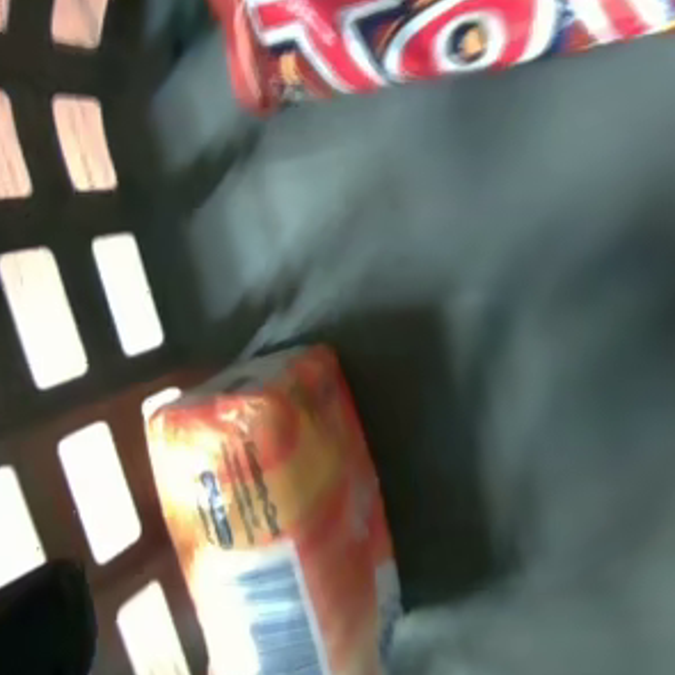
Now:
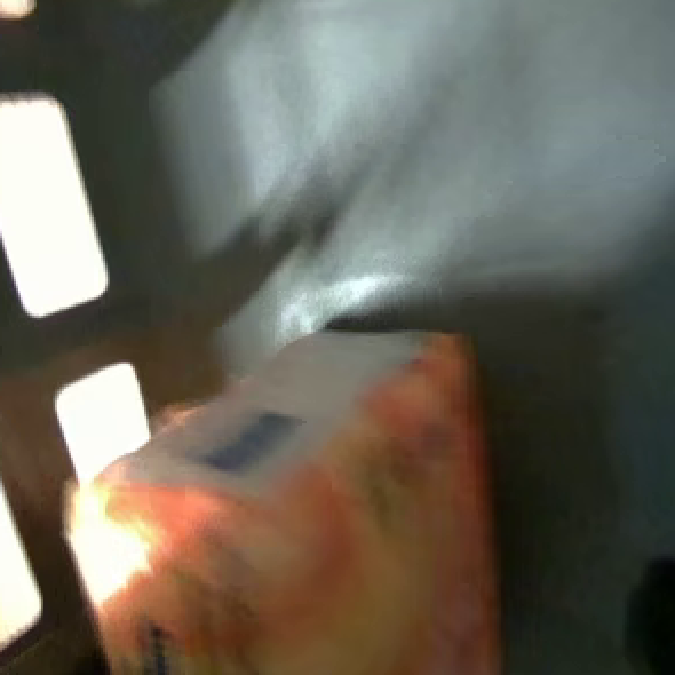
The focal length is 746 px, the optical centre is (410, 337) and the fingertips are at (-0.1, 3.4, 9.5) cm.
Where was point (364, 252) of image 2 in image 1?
[311, 302]
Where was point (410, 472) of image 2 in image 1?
[320, 403]
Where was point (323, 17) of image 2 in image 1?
[282, 176]
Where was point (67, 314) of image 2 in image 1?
[145, 355]
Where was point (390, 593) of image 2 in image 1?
[321, 459]
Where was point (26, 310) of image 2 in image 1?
[125, 352]
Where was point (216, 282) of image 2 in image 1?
[226, 333]
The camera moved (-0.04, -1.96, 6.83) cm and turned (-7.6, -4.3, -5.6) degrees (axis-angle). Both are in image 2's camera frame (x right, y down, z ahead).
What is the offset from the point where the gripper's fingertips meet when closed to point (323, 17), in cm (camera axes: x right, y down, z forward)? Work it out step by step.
Same point in image 1: (282, 176)
Lens distortion: small
Corrected for the turn = (282, 176) rotated by (7.6, 4.3, 5.6) degrees = (357, 61)
Shift in y = 61 - 17 = 44 px
Pixels from centre = 61 - 337 = -276 px
Depth = (focal length · move down - pixels from centre · move ahead) / shift = (746 · (-1.96) - (-276) · 6.83) / 44 = (-1462.16 - (-1885.08)) / 44 = 422.92 / 44 = 9.6 cm
Right of the camera = (x - centre x) · depth / focal length = (323 - 410) · 9.6 / 746 = -1.1 cm
Down from the camera = (y - centre y) · depth / focal length = (17 - 337) · 9.6 / 746 = -4.1 cm
From the fingertips = (right, down, depth) - fingertips = (-1.1, -4.1, 9.6) - (-0.1, 3.4, 9.5) = (-1.0, -7.5, 0.1) cm
Is that point where the fingertips would close? no
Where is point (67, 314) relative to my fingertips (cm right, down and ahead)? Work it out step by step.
Same point in image 1: (145, 355)
Lens distortion: small
Corrected for the turn = (145, 355) rotated by (7.6, 4.3, 5.6) degrees = (209, 234)
Shift in x = 209 - 67 = 142 px
Pixels from centre = 209 - 410 = -201 px
Depth = (focal length · move right - pixels from centre · move ahead) / shift = (746 · (-0.04) - (-201) · 6.83) / 142 = (-29.84 - (-1372.83)) / 142 = 1342.99 / 142 = 9.5 cm
Right of the camera = (x - centre x) · depth / focal length = (67 - 410) · 9.5 / 746 = -4.4 cm
Down from the camera = (y - centre y) · depth / focal length = (314 - 337) · 9.5 / 746 = -0.3 cm
From the fingertips = (right, down, depth) - fingertips = (-4.4, -0.3, 9.5) - (-0.1, 3.4, 9.5) = (-4.3, -3.7, 0.0) cm
Is that point where the fingertips would close? no
